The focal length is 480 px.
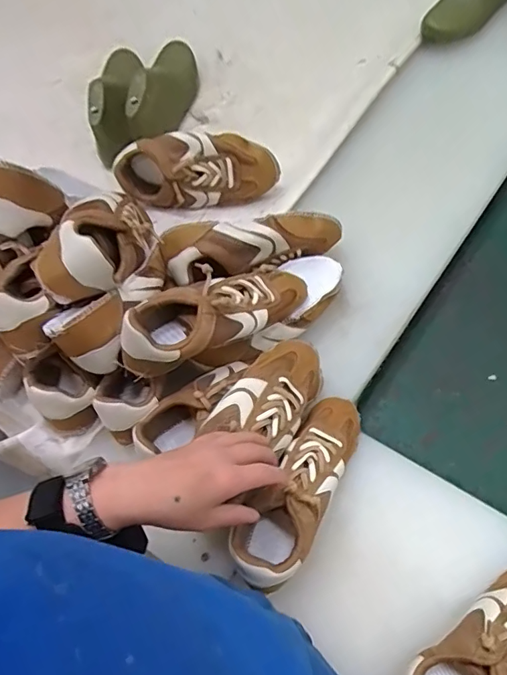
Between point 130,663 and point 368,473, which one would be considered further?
point 368,473

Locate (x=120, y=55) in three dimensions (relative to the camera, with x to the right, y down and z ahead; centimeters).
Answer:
(-20.9, -44.1, 91.5)

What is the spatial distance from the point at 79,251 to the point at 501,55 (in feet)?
2.45

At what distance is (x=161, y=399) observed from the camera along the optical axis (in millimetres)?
558

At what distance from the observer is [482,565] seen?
0.44 m

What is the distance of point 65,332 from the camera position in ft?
1.68

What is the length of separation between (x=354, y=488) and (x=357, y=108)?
61.0 centimetres

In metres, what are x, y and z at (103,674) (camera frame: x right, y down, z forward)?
(-0.060, 0.133, 0.172)

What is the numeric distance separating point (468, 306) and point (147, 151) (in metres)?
0.49

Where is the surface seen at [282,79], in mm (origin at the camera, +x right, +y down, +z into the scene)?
(55, -402, 875)

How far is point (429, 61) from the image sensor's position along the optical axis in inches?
32.80

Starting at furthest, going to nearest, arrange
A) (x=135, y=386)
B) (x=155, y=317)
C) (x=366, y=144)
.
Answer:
(x=366, y=144), (x=135, y=386), (x=155, y=317)

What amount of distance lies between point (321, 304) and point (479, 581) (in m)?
0.37

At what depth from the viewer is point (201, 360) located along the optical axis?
21.91 inches

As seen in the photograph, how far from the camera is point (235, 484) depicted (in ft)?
1.23

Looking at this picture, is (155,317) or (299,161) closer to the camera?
(155,317)

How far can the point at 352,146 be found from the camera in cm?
78.4

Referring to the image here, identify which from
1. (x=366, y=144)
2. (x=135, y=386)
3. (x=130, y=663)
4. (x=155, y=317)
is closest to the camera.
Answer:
(x=130, y=663)

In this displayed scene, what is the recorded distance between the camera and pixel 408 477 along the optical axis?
49.9cm

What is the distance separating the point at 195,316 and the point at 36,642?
38.6 centimetres

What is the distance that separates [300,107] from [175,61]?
0.21 m

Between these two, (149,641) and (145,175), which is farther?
(145,175)

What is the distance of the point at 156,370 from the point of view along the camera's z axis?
0.53 m
